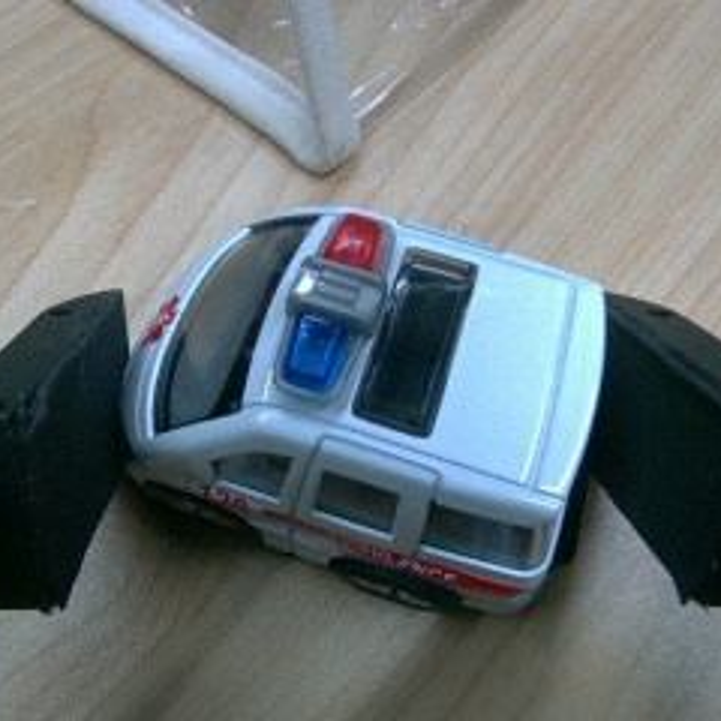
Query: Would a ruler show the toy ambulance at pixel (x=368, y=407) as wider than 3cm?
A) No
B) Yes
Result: B) Yes
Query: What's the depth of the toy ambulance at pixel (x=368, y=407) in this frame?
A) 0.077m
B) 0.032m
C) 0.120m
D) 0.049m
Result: A) 0.077m
